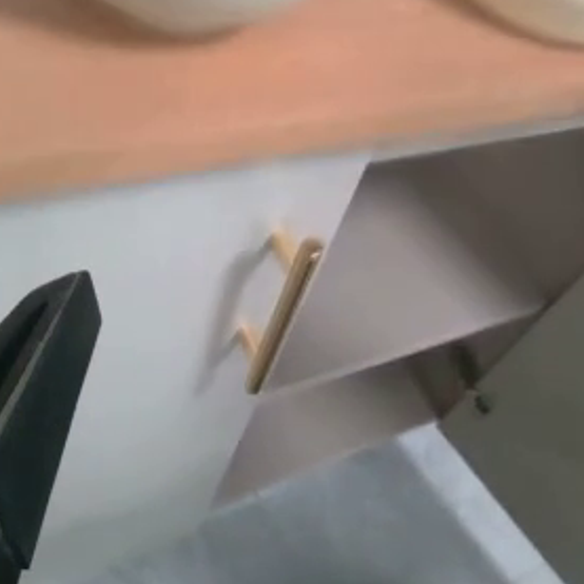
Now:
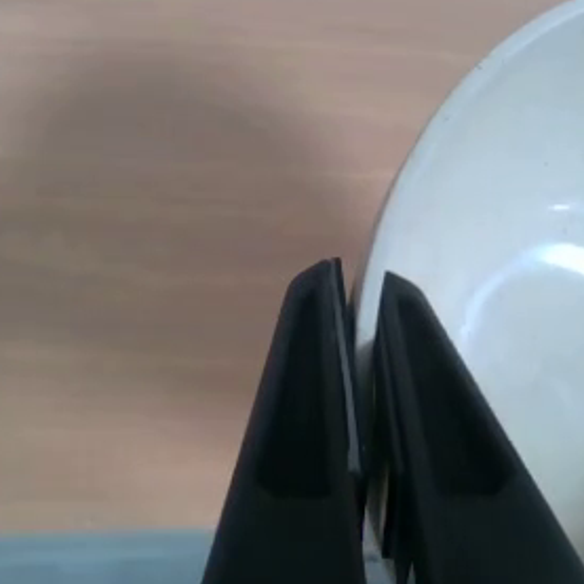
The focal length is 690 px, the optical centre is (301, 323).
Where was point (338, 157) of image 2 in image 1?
out of view
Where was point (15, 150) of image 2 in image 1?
out of view
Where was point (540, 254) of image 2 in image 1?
out of view
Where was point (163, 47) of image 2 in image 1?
out of view
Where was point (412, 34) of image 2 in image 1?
out of view
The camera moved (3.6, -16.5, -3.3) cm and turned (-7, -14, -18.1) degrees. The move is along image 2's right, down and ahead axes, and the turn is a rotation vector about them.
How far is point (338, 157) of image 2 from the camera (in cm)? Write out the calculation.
In image 1: out of view, so can't triangulate
Estimated depth ~ 30.4 cm
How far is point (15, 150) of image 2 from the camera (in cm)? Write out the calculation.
In image 1: out of view, so can't triangulate
Estimated depth ~ 27.2 cm
